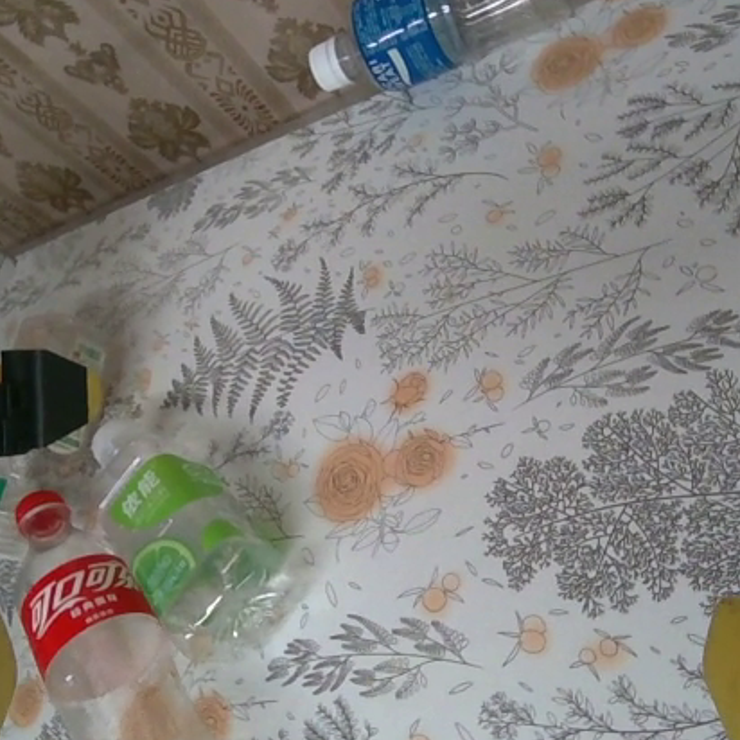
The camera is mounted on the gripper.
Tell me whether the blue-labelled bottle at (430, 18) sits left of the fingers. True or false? false
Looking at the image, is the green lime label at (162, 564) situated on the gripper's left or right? left
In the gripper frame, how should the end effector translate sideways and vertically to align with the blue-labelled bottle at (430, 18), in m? 0.048 m to the right and 0.084 m up
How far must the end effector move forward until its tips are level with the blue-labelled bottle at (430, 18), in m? 0.378 m
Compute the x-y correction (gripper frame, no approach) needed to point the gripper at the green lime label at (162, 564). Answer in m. 0.089 m to the left and 0.155 m down
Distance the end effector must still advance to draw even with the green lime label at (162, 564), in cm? 19.5 cm
